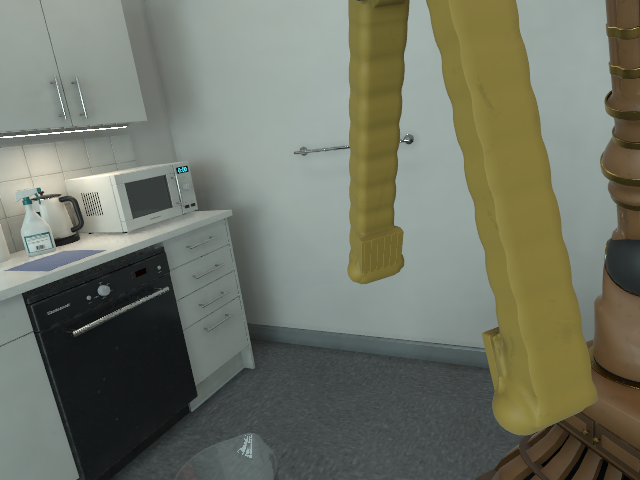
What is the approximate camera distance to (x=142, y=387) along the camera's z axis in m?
1.901

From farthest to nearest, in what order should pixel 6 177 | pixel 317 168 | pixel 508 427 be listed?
pixel 317 168 > pixel 6 177 > pixel 508 427

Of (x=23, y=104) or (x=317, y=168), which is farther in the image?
(x=317, y=168)

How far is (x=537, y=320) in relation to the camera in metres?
0.177

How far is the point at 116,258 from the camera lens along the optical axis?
1898mm

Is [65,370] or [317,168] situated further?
[317,168]

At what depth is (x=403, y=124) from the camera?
84.27 inches

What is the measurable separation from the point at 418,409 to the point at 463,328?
48.8 centimetres

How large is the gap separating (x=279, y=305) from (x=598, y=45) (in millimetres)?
2024

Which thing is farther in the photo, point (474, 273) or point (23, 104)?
point (474, 273)

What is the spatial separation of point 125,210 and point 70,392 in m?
0.787

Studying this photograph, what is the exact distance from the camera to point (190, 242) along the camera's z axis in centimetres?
215.8

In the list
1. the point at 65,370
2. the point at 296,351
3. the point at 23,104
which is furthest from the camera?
the point at 296,351

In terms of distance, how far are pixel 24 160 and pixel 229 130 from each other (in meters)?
1.016

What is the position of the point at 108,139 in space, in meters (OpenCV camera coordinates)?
(-1.119, -0.532, 2.431)

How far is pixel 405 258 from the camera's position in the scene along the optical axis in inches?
91.49

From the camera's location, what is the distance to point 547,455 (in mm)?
1030

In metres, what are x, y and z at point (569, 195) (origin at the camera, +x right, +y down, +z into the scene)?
(1.032, -0.184, 1.901)

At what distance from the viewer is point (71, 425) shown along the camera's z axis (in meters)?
1.632

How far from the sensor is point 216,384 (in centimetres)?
240.6

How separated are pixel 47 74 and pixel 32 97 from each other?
4.79 inches

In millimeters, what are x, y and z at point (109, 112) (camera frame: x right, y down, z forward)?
(-947, -574, 2067)

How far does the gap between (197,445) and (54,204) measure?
48.00 inches
